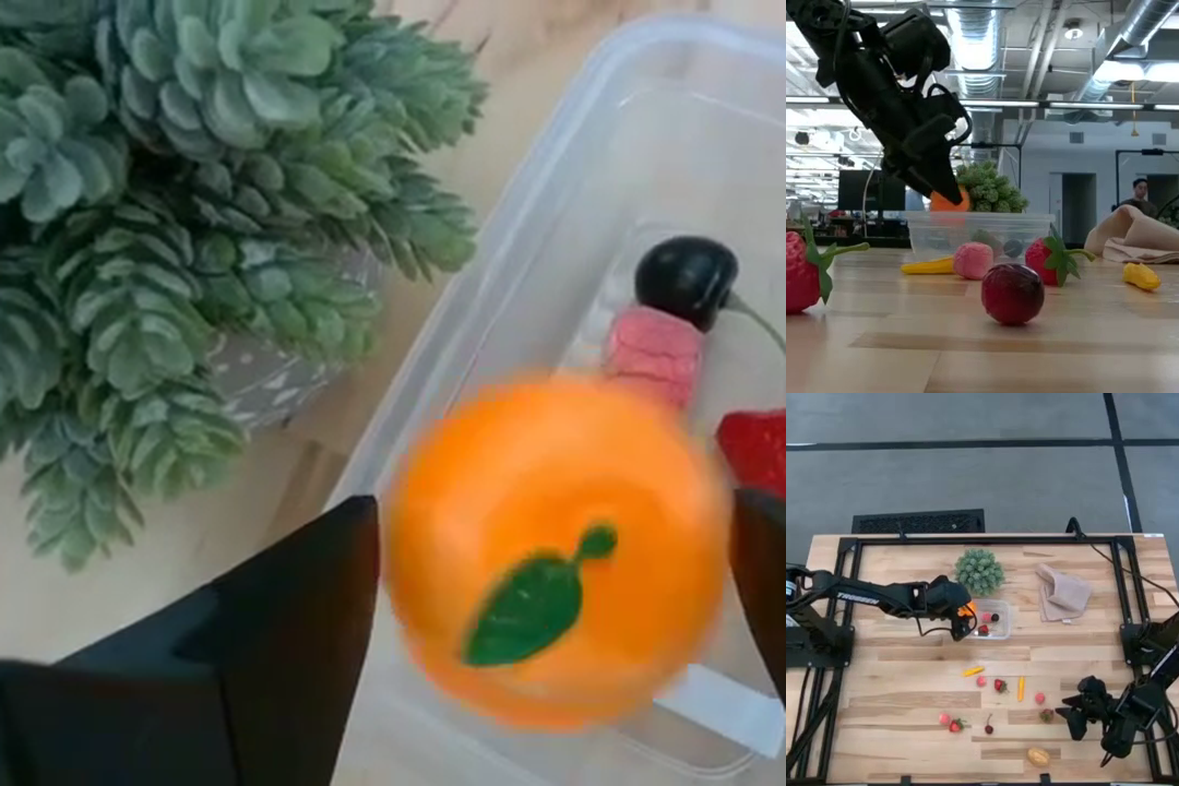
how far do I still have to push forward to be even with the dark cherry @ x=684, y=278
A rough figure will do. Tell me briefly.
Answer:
Roughly 8 centimetres.
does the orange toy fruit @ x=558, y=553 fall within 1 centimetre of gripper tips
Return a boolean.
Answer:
false
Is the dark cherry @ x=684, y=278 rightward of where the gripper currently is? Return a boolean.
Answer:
true
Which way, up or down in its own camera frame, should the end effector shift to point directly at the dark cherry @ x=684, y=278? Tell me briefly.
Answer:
Up, in the image.
